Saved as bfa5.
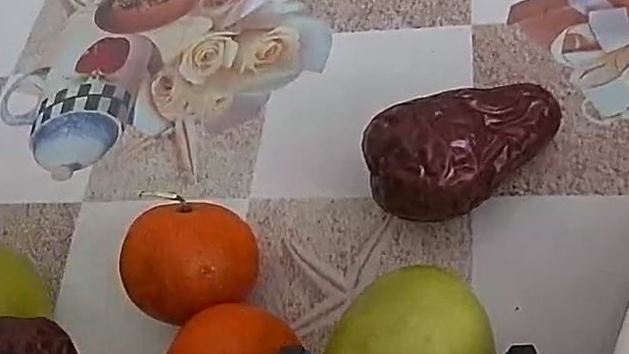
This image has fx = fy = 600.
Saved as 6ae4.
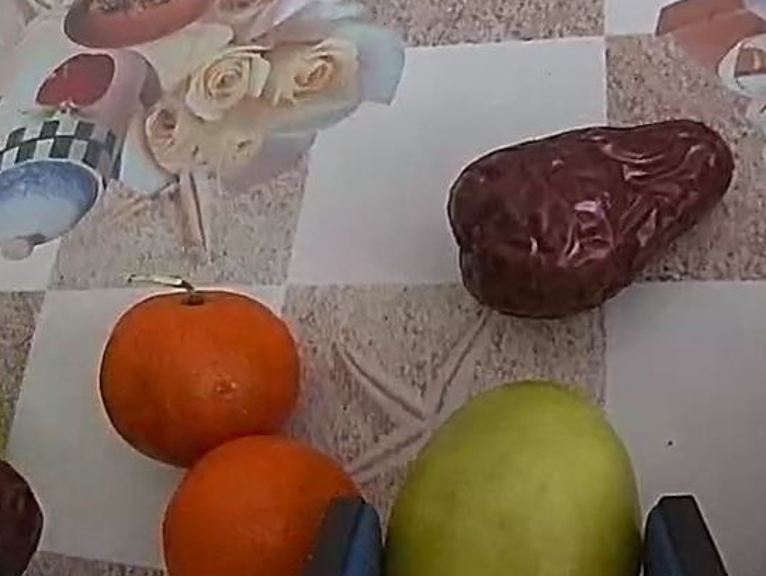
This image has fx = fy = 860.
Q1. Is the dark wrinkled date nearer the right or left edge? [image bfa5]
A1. right

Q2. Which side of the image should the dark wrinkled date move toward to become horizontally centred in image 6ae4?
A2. left

